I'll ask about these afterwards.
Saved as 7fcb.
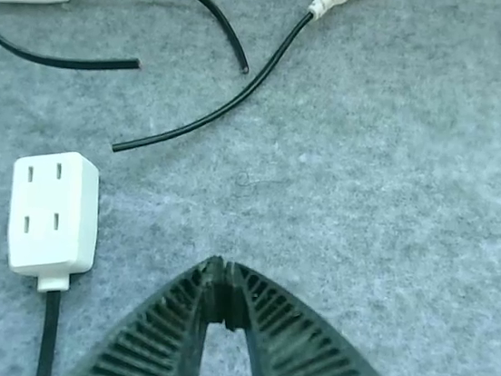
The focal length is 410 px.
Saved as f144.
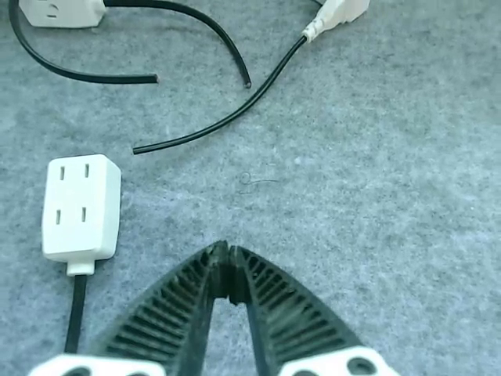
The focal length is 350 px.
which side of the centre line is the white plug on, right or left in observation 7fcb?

left

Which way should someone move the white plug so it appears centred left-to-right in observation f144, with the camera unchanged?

right

